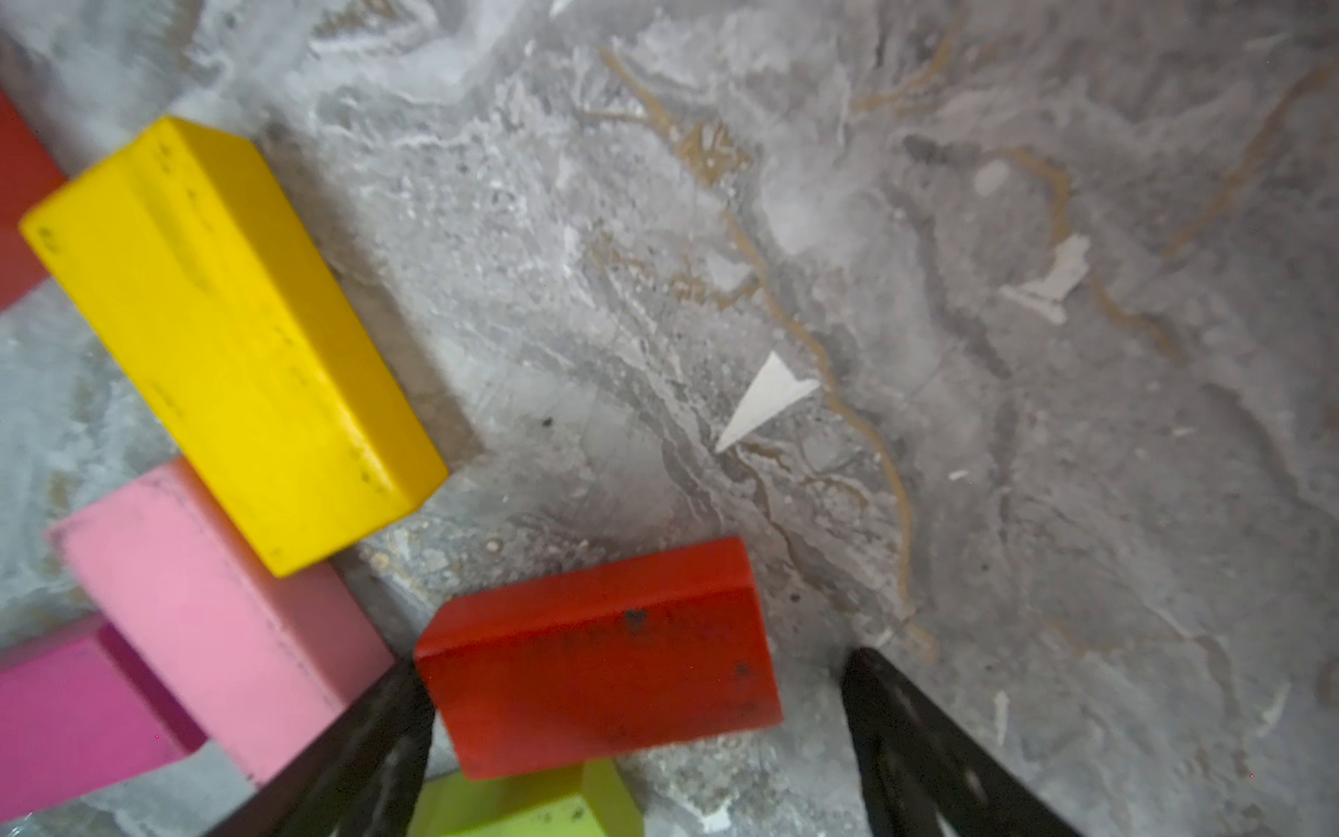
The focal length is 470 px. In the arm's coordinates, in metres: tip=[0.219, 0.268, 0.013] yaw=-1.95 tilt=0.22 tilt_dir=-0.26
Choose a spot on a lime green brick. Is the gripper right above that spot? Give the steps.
Lime green brick: pixel (522, 804)
Spot straight below the gripper: (645, 680)
Offset right in the picture ≈ -0.023 m
Offset up in the picture ≈ -0.018 m
Picture right, in the arm's axes = (cos(yaw), sin(yaw)) = (cos(-1.95), sin(-1.95)) = (-0.370, -0.929)
Picture up, in the arm's axes = (-sin(yaw), cos(yaw)) = (0.929, -0.370)
Move = offset right · picture right + offset up · picture up = -0.023 · (-0.370, -0.929) + (-0.018) · (0.929, -0.370) = (-0.008, 0.028) m
New position = tip + move = (0.219, 0.268) + (-0.008, 0.028) = (0.211, 0.296) m
Length of the move = √((-0.008)² + 0.028²) = 0.029 m
Lined up (within 0.02 m)? 0.029 ≥ 0.02, so no
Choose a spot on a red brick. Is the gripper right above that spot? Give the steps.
Red brick: pixel (600, 653)
Spot straight below the gripper: (645, 680)
Offset right in the picture ≈ -0.007 m
Offset up in the picture ≈ 0.017 m
Picture right, in the arm's axes = (cos(yaw), sin(yaw)) = (cos(-1.95), sin(-1.95)) = (-0.370, -0.929)
Picture up, in the arm's axes = (-sin(yaw), cos(yaw)) = (0.929, -0.370)
Move = offset right · picture right + offset up · picture up = -0.007 · (-0.370, -0.929) + 0.017 · (0.929, -0.370) = (0.018, 0.000) m
New position = tip + move = (0.219, 0.268) + (0.018, 0.000) = (0.237, 0.268) m
Length of the move = √(0.018² + 0.000²) = 0.018 m
Lined up (within 0.02 m)? 0.018 < 0.02, so yes
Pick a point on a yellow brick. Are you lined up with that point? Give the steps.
Yellow brick: pixel (225, 340)
Spot straight below the gripper: (645, 680)
Offset right in the picture ≈ -0.061 m
Offset up in the picture ≈ 0.065 m
Picture right, in the arm's axes = (cos(yaw), sin(yaw)) = (cos(-1.95), sin(-1.95)) = (-0.370, -0.929)
Picture up, in the arm's axes = (-sin(yaw), cos(yaw)) = (0.929, -0.370)
Move = offset right · picture right + offset up · picture up = -0.061 · (-0.370, -0.929) + 0.065 · (0.929, -0.370) = (0.083, 0.033) m
New position = tip + move = (0.219, 0.268) + (0.083, 0.033) = (0.302, 0.301) m
Length of the move = √(0.083² + 0.033²) = 0.089 m
Lined up (within 0.02 m)? 0.089 ≥ 0.02, so no
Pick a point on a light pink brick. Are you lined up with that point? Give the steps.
Light pink brick: pixel (209, 624)
Spot straight below the gripper: (645, 680)
Offset right in the picture ≈ -0.075 m
Offset up in the picture ≈ 0.020 m
Picture right, in the arm's axes = (cos(yaw), sin(yaw)) = (cos(-1.95), sin(-1.95)) = (-0.370, -0.929)
Picture up, in the arm's axes = (-sin(yaw), cos(yaw)) = (0.929, -0.370)
Move = offset right · picture right + offset up · picture up = -0.075 · (-0.370, -0.929) + 0.020 · (0.929, -0.370) = (0.046, 0.062) m
New position = tip + move = (0.219, 0.268) + (0.046, 0.062) = (0.265, 0.330) m
Length of the move = √(0.046² + 0.062²) = 0.077 m
Lined up (within 0.02 m)? 0.077 ≥ 0.02, so no
